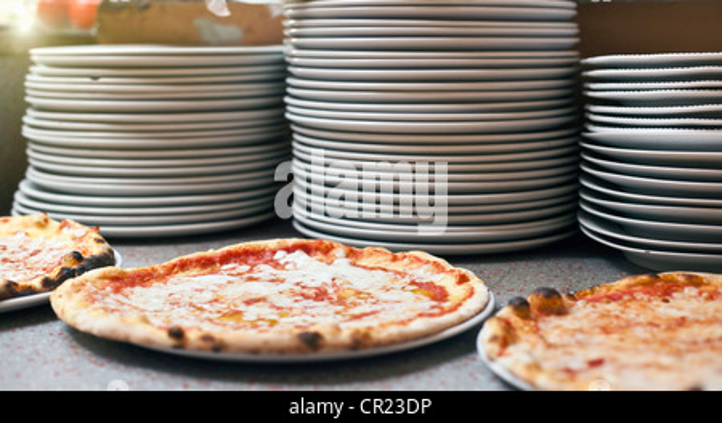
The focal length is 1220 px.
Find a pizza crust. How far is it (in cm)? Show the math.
Location: (273, 338)
Edge pixels: (55, 310), (488, 297)
Size in pixels = sqrt((488 - 55)^2 + (310 - 297)^2) = 433 px
Physical size ≈ 31.9 cm
Depth = focal length * physical size / size in pixels = 1220 * 31.9 / 433 = 89.9 cm
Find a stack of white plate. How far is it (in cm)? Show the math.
Location: (154, 138)
Edge pixels: (26, 138), (286, 132)
Size in pixels = sqrt((286 - 26)^2 + (138 - 132)^2) = 260 px
Physical size ≈ 26.4 cm
Depth = focal length * physical size / size in pixels = 1220 * 26.4 / 260 = 123.9 cm
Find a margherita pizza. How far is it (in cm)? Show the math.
Location: (273, 300)
Edge pixels: (52, 303), (488, 294)
Size in pixels = sqrt((488 - 52)^2 + (303 - 294)^2) = 436 px
Physical size ≈ 34.8 cm
Depth = focal length * physical size / size in pixels = 1220 * 34.8 / 436 = 97.4 cm
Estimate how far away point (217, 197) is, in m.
1.26
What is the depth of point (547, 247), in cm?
120.3
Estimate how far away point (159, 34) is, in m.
1.50
